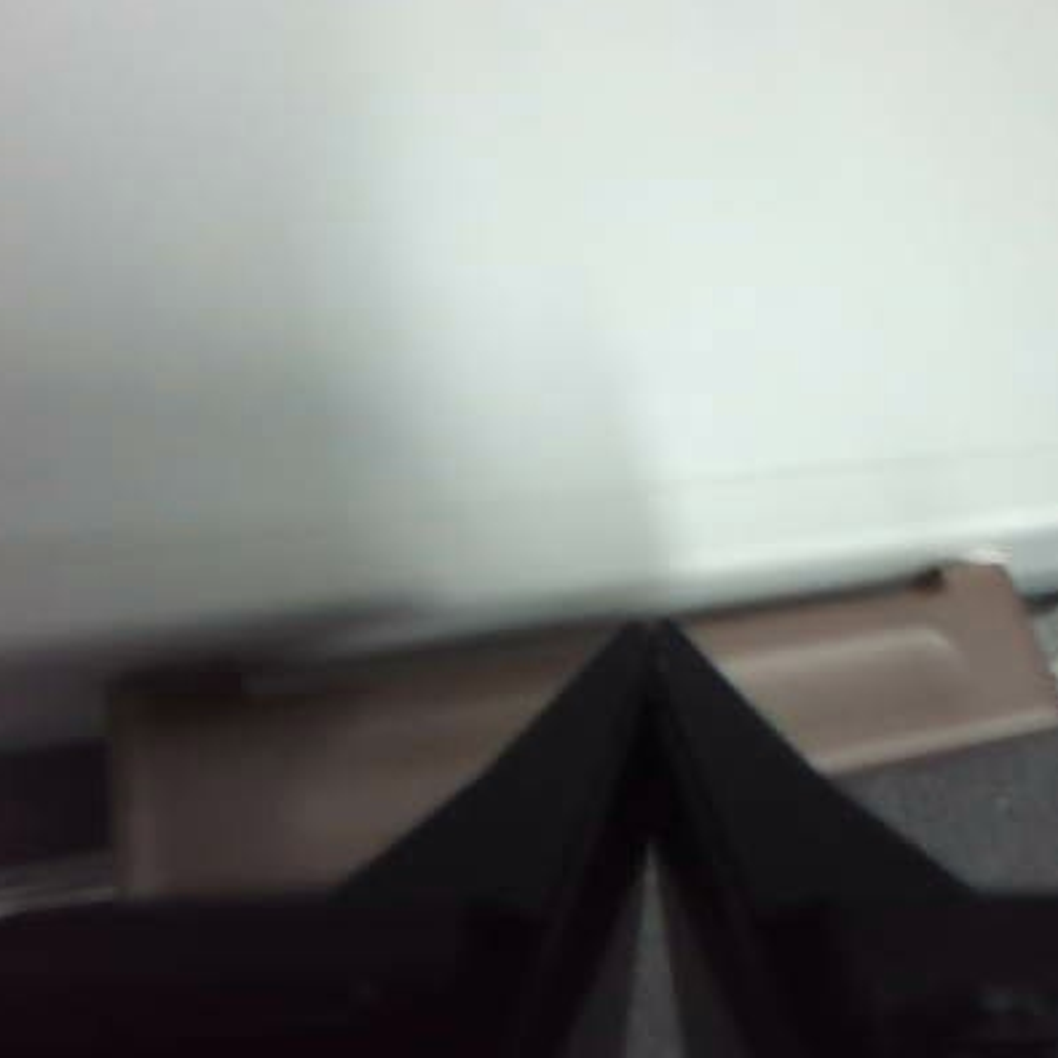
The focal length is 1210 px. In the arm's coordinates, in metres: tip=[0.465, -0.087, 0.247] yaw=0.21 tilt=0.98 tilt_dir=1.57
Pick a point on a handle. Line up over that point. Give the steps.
Handle: pixel (448, 732)
Going straight down, the gripper lands at: (578, 748)
Gap right in the image ≈ -0.017 m
Gap up in the image ≈ 0.003 m
Image right, in the arm's axes = (cos(yaw), sin(yaw)) = (cos(0.21), sin(0.21)) = (0.978, 0.208)
Image up, in the arm's axes = (-sin(yaw), cos(yaw)) = (-0.208, 0.978)
Move = gap right × image right + gap up × image up = -0.017 × (0.978, 0.208) + 0.003 × (-0.208, 0.978) = (-0.017, -0.001) m
Goal = tip + move = (0.465, -0.087) + (-0.017, -0.001) = (0.448, -0.088) m
Distance to move = √((-0.017)² + (-0.001)²) = 0.017 m
Lined up to begin with (within 0.02 m)? 0.017 < 0.02, so yes
